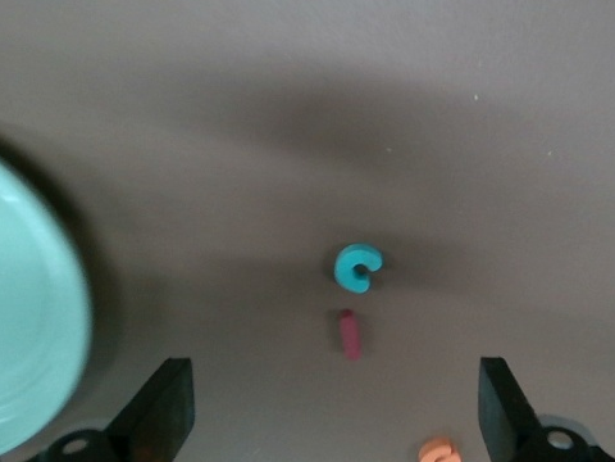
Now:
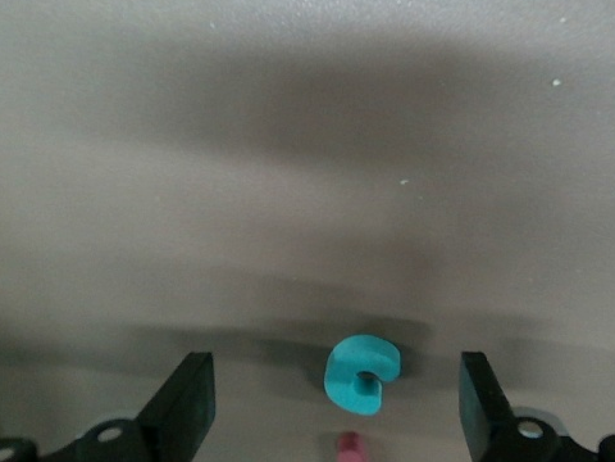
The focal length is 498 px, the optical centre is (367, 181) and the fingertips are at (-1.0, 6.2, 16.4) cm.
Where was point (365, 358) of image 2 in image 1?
[359, 255]
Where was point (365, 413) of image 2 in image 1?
[359, 291]
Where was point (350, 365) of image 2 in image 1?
[350, 260]
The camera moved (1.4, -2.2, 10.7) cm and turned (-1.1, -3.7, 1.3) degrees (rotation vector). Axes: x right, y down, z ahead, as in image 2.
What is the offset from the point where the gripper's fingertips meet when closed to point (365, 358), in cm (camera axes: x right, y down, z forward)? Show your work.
Same point in image 1: (359, 255)
Lens distortion: small
Without the rotation = (359, 255) rotated by (1.1, 3.7, -1.3) degrees = (393, 245)
Parallax in y = 245 − 358 = -113 px
Pixels from centre = 245 − 181 = 64 px
Depth = (focal length × move down − pixels from centre × move ahead) ÷ parallax = (498 × (-2.2) − 64 × 10.7) ÷ (-113) = (-1095.6 − 684.8) ÷ (-113) = -1780.4 ÷ (-113) = 15.8 cm
Right of the camera = (x − centre x) × depth ÷ focal length = (365 − 367) × 15.8 ÷ 498 = -0.1 cm
Down from the camera = (y − centre y) × depth ÷ focal length = (358 − 181) × 15.8 ÷ 498 = 5.6 cm
Offset = (right, down, depth) − fingertips = (-0.1, 5.6, 15.8) − (-1.0, 6.2, 16.4) = (0.9, -0.6, -0.6) cm
If I closed now, would that point be between the fingertips? yes
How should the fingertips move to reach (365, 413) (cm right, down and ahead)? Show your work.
Same point in image 1: (359, 291)
Lens distortion: small
Without the rotation = (359, 291) rotated by (1.1, 3.7, -1.3) degrees = (394, 281)
Parallax in y = 281 − 413 = -132 px
Pixels from centre = 281 − 181 = 100 px
Depth = (focal length × move down − pixels from centre × move ahead) ÷ parallax = (498 × (-2.2) − 100 × 10.7) ÷ (-132) = (-1095.6 − 1070) ÷ (-132) = -2165.6 ÷ (-132) = 16.4 cm
Right of the camera = (x − centre x) × depth ÷ focal length = (365 − 367) × 16.4 ÷ 498 = -0.1 cm
Down from the camera = (y − centre y) × depth ÷ focal length = (413 − 181) × 16.4 ÷ 498 = 7.6 cm
Offset = (right, down, depth) − fingertips = (-0.1, 7.6, 16.4) − (-1.0, 6.2, 16.4) = (0.9, 1.4, 0.0) cm
If I closed now, would that point be between the fingertips? maybe
